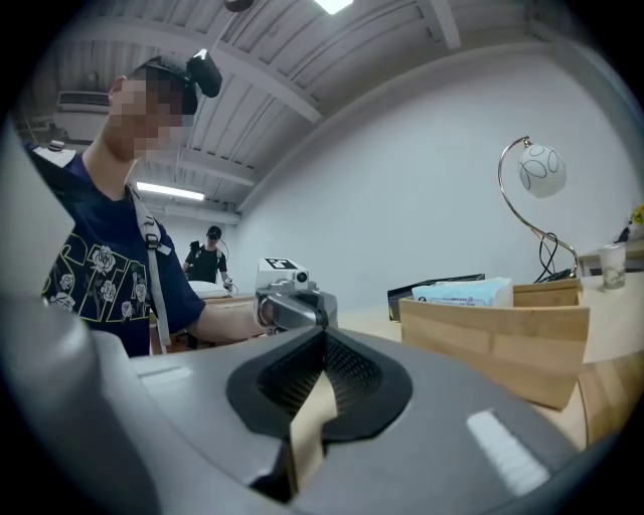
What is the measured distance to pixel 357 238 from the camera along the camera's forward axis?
1.427 metres

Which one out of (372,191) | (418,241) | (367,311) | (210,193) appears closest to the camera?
(367,311)

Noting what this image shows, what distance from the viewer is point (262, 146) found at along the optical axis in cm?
235.5

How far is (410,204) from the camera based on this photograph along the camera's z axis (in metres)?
1.103

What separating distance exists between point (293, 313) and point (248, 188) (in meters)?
4.003

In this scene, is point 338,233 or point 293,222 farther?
point 293,222

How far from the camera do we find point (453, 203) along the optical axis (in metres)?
0.879

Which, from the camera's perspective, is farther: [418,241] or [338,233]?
[338,233]

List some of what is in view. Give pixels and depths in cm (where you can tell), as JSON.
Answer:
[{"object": "black box", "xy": [396, 303]}, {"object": "curved lamp", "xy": [538, 171]}, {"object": "wooden container", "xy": [496, 341]}, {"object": "light-blue tissue pack", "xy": [460, 293], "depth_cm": 14.3}, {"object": "person", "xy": [101, 271]}]

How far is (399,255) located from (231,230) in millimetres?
4471

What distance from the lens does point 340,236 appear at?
1.560m

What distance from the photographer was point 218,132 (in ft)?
6.061

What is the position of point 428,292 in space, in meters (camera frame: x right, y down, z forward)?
(0.157, 0.060, 0.198)

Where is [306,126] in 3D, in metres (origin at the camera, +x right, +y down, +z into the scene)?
(-0.267, -1.946, 1.925)

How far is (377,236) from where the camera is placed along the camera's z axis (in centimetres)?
129.0

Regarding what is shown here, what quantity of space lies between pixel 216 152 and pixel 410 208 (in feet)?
11.179

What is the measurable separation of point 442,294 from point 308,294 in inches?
7.59

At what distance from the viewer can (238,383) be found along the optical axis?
4.2 cm
